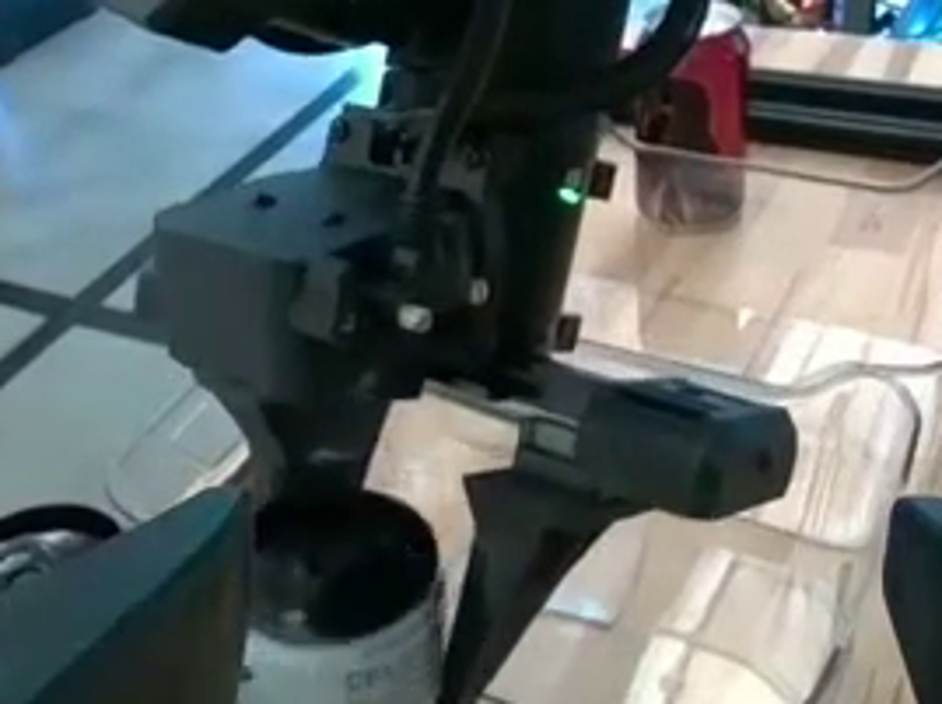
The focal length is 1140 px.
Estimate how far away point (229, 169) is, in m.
2.68
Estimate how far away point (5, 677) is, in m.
0.07
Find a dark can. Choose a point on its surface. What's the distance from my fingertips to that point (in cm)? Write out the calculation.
Where the fingertips would meet: pixel (578, 552), depth ≈ 11.0 cm
Dark can: pixel (691, 113), depth ≈ 63.5 cm
Ahead = object depth − fingertip depth = 63.5 − 11.0 = 52.5 cm
Right of the fingertips ≈ 11.2 cm
Down from the fingertips ≈ -15.4 cm
Straight-line distance = √(ahead² + right² + down²) = √(52.5² + 11.2² + (-15.4)²) = 55.8 cm
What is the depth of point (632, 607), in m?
0.47
